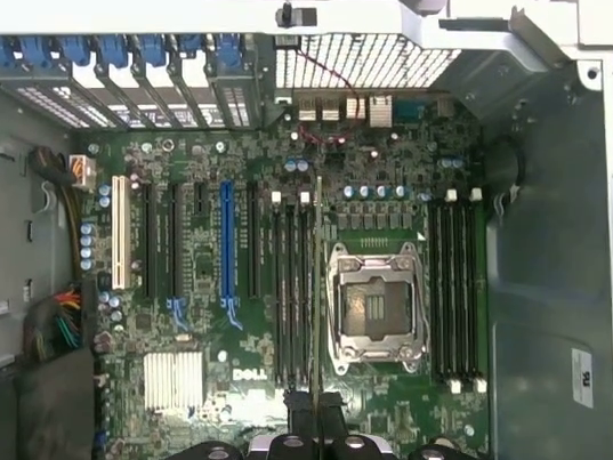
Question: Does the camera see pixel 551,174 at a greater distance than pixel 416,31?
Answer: yes

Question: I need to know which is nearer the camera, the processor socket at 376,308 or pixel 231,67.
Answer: pixel 231,67

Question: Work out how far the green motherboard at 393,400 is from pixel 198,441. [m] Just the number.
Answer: 0.157

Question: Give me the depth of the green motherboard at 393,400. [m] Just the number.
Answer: 0.357

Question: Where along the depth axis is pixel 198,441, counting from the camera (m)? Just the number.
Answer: 0.344

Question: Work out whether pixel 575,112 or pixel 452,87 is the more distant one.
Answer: pixel 452,87

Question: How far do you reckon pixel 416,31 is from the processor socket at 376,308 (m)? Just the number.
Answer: 0.207

